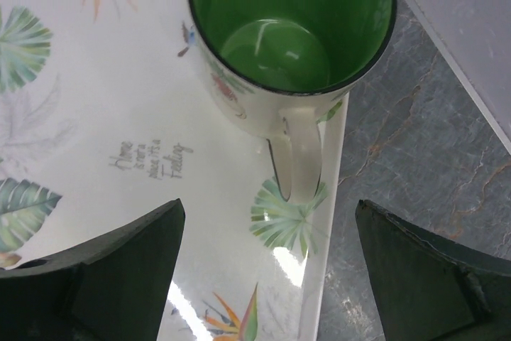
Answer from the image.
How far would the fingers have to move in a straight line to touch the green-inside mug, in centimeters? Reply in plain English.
15.4cm, roughly.

